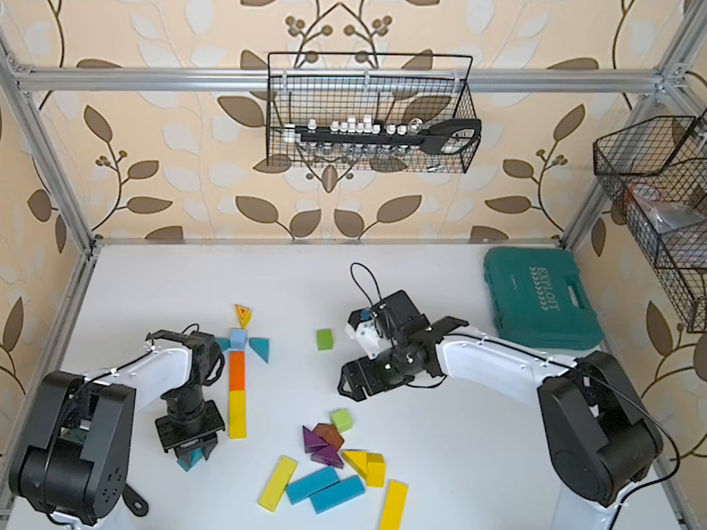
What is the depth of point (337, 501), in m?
0.848
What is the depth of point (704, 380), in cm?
86.5
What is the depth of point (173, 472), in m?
0.885
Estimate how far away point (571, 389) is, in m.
0.504
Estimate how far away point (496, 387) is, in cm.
60.3
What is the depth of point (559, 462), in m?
0.526
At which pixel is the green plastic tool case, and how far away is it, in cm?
(540, 298), 105.6 cm
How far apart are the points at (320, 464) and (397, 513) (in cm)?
14.8
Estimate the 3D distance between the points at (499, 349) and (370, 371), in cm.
27.0
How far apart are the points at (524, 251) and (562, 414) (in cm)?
72.7
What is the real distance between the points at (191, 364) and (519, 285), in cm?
73.6
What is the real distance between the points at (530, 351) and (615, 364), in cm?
8.6
